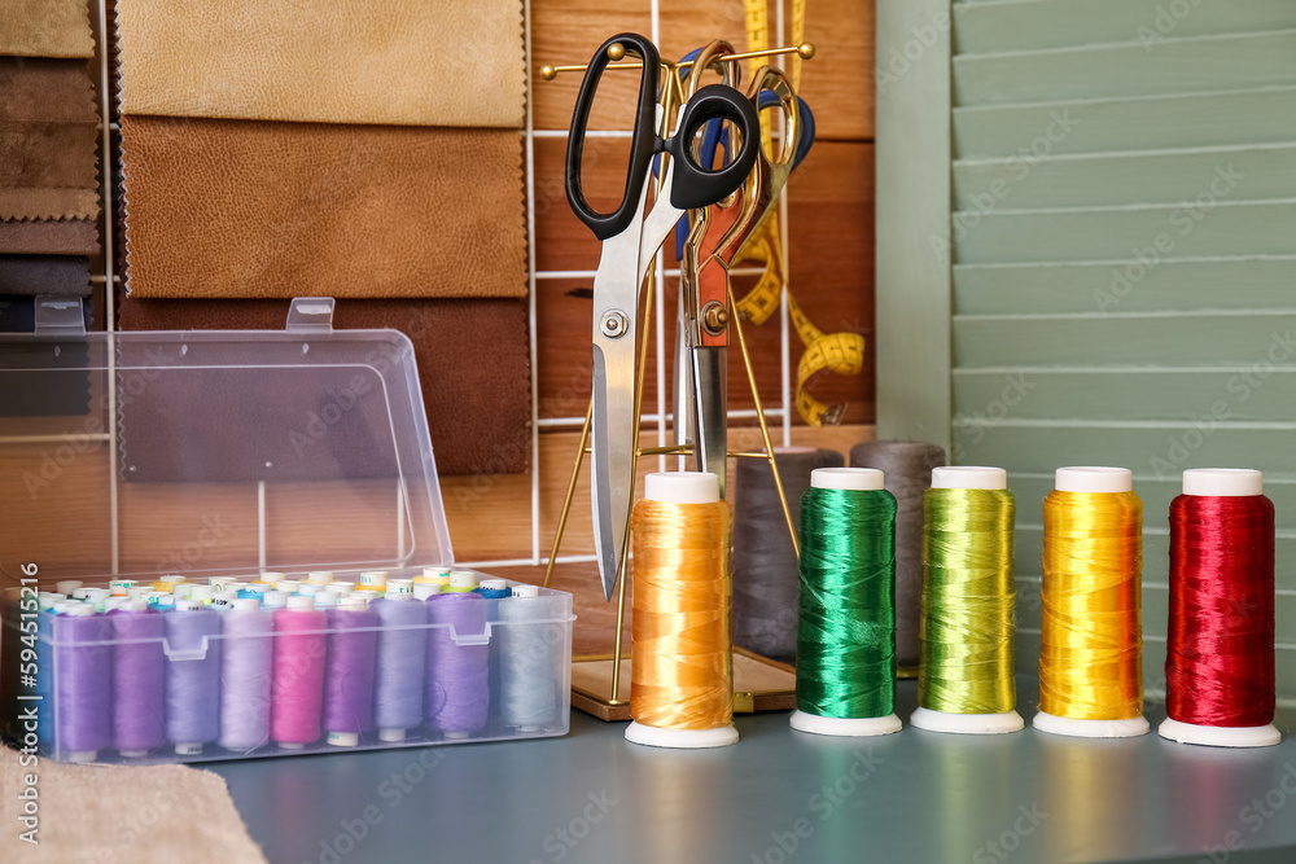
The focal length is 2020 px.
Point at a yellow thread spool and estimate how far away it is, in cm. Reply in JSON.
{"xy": [681, 614], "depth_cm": 87.6}
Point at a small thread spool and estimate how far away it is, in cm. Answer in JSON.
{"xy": [1220, 613], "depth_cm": 88.1}
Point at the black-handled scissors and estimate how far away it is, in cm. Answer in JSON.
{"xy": [636, 259], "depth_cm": 90.9}
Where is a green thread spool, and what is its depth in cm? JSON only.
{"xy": [846, 605], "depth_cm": 88.6}
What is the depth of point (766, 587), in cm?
104.1
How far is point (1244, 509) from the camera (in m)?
0.878
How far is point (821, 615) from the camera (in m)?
0.893
